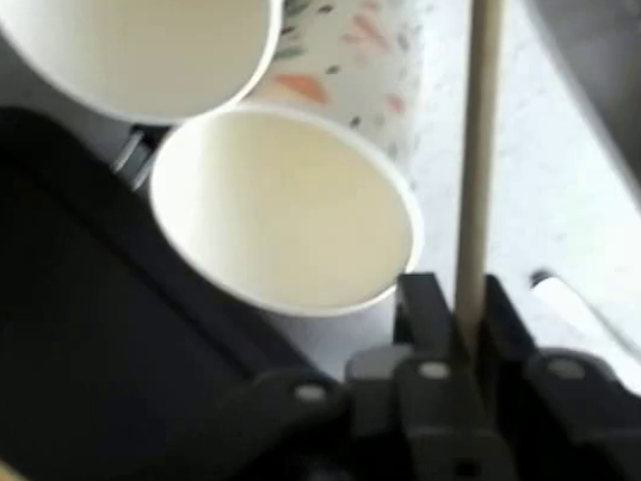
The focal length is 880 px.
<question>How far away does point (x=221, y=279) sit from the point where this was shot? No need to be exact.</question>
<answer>~31 centimeters</answer>
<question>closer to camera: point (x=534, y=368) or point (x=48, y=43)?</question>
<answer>Point (x=534, y=368)</answer>
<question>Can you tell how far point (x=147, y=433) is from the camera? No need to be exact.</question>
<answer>~33 centimeters</answer>
